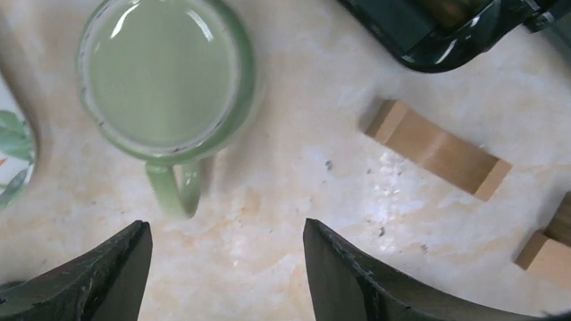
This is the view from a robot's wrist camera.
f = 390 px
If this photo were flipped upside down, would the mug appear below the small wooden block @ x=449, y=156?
yes

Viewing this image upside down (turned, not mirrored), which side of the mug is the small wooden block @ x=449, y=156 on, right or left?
left

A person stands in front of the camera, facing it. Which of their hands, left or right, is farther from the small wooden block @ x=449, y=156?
right

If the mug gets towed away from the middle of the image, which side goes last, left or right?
right

